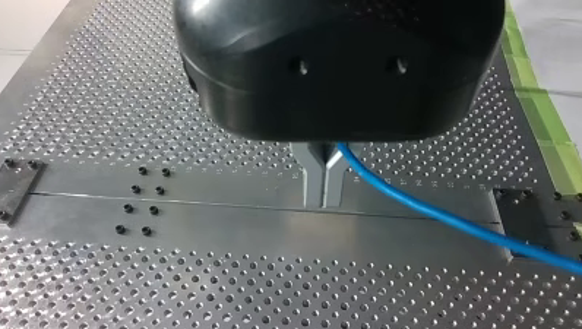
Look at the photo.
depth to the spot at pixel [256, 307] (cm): 45.7
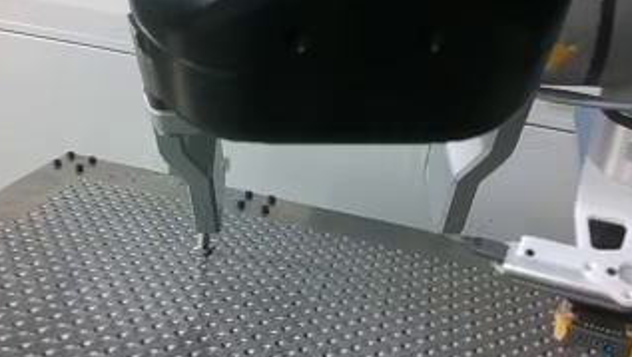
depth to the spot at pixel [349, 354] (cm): 49.5
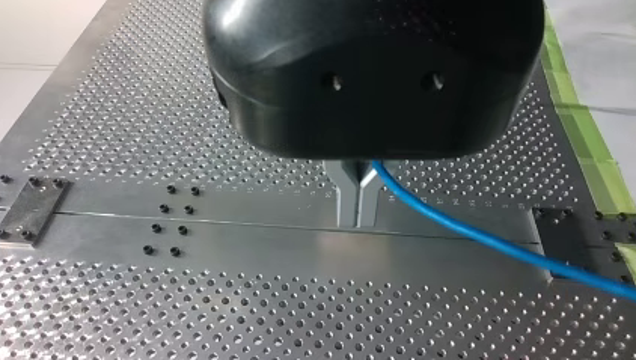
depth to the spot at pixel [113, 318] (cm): 46.3
